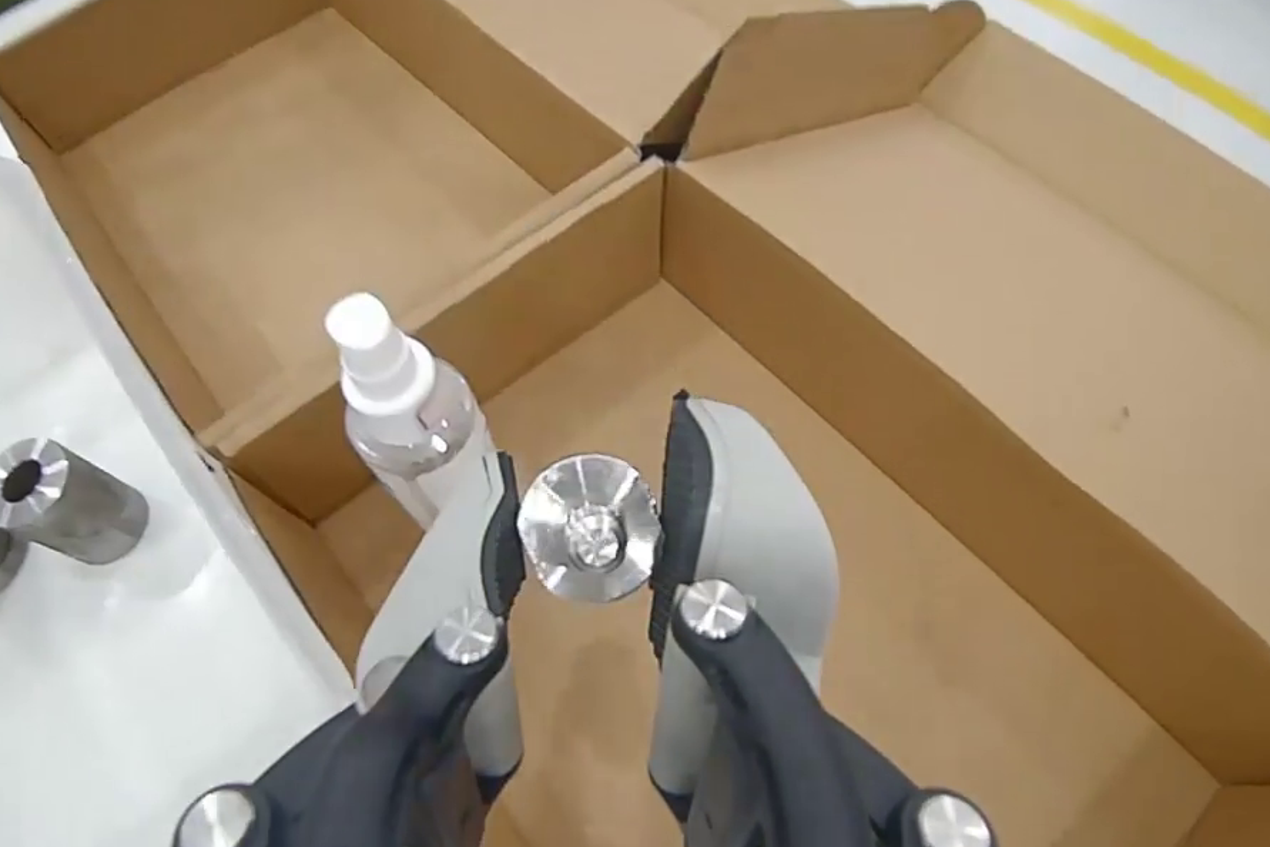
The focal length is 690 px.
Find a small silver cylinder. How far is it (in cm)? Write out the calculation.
Location: (40, 491)
Edges: (42, 545), (83, 458)
Span in the image = √((83 - 42)² + (545 - 458)²) = 96 px
Real span ≈ 3.6 cm
Distance from the camera = focal length · real span / span in the image = 690 · 3.6 / 96 = 25.9 cm
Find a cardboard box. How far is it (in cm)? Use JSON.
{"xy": [1186, 516], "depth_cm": 21.2}
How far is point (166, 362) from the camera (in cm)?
27.5
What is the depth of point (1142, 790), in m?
0.231
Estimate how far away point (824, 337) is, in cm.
27.1
